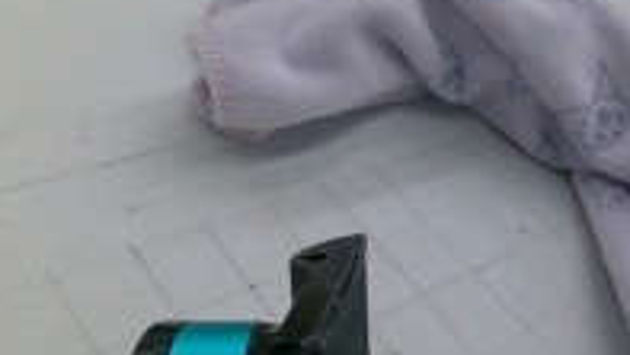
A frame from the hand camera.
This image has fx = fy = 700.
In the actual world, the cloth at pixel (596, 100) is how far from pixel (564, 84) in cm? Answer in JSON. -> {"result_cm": 1.3}
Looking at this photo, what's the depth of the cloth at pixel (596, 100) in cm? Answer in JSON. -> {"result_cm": 22.4}
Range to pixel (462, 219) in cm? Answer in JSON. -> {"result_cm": 21.4}
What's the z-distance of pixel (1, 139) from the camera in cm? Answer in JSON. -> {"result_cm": 20.8}
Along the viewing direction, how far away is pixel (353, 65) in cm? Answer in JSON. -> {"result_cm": 22.5}
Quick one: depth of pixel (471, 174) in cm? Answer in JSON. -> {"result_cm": 23.1}
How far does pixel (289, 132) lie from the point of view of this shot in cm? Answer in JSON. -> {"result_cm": 23.1}
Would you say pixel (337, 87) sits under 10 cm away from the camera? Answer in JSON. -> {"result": false}
